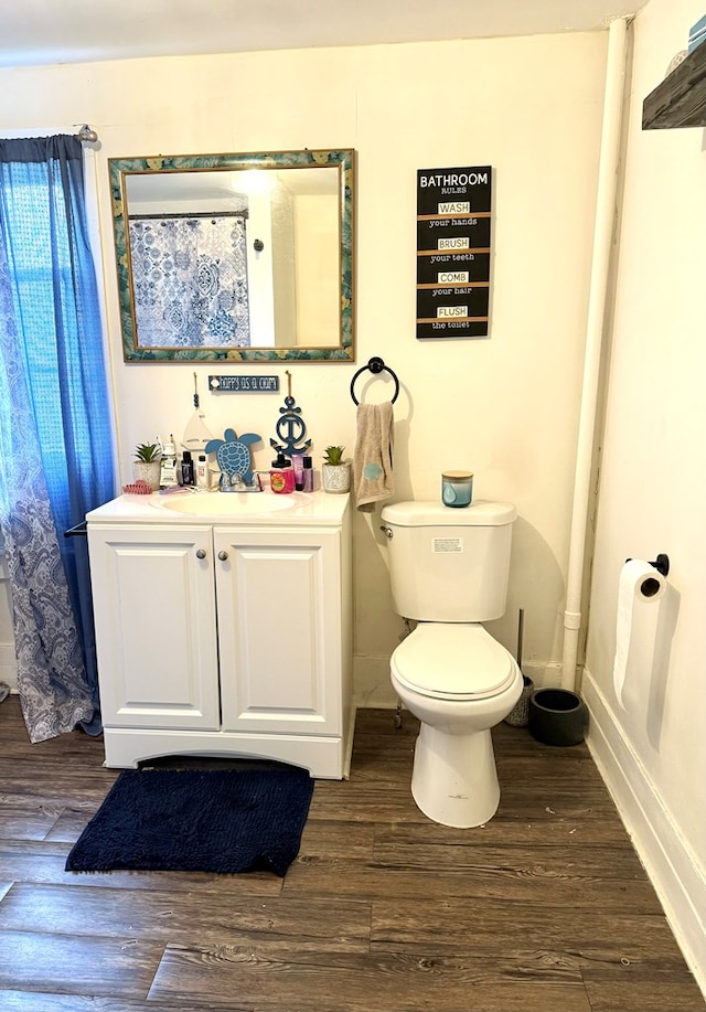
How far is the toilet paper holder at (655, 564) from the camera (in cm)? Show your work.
Edges: (625, 559), (668, 574)
Real span ≈ 11.7 cm
Apparent span = sqrt((668 - 625)^2 + (574 - 559)^2) = 46 px
Focal length ≈ 670 px
Distance = focal length * real span / apparent span = 670 * 11.7 / 46 = 170.4 cm
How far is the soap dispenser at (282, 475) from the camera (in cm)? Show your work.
Edges: (280, 451), (283, 494)
Real span ≈ 15.6 cm
Apparent span = sqrt((283 - 280)^2 + (494 - 451)^2) = 43 px
Distance = focal length * real span / apparent span = 670 * 15.6 / 43 = 243.1 cm
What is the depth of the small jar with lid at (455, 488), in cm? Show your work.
Edges: (457, 471), (457, 508)
Real span ≈ 12.6 cm
Apparent span = 508 - 471 = 37 px
Distance = focal length * real span / apparent span = 670 * 12.6 / 37 = 228.2 cm
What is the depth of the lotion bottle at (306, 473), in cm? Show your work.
Edges: (306, 455), (307, 493)
Real span ≈ 13.7 cm
Apparent span = sqrt((307 - 306)^2 + (493 - 455)^2) = 38 px
Distance = focal length * real span / apparent span = 670 * 13.7 / 38 = 241.6 cm
